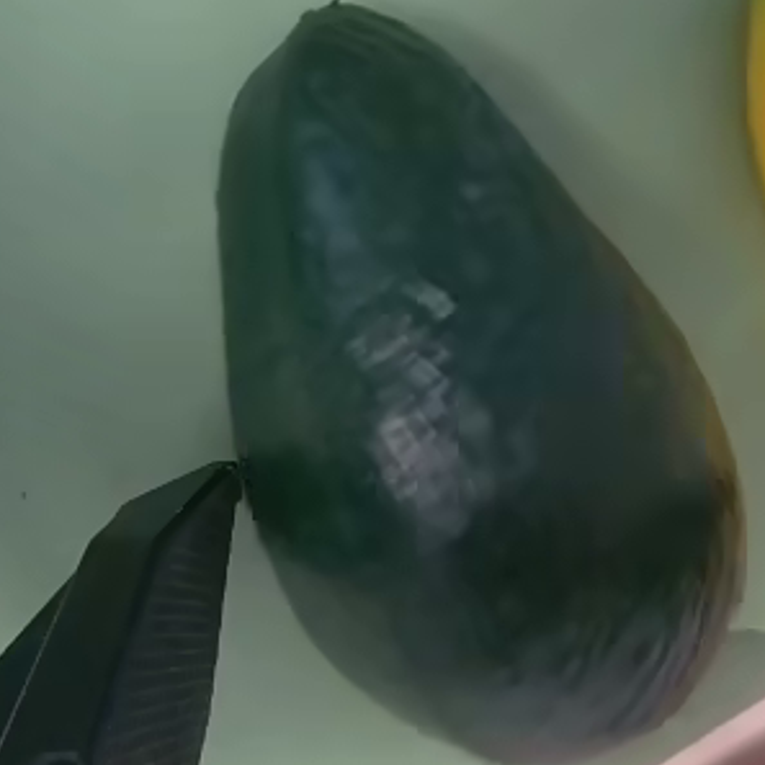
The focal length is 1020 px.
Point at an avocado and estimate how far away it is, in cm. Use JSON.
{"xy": [459, 500], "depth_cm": 10.5}
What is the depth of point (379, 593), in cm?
11.4
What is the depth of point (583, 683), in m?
0.11
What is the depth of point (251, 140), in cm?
12.1
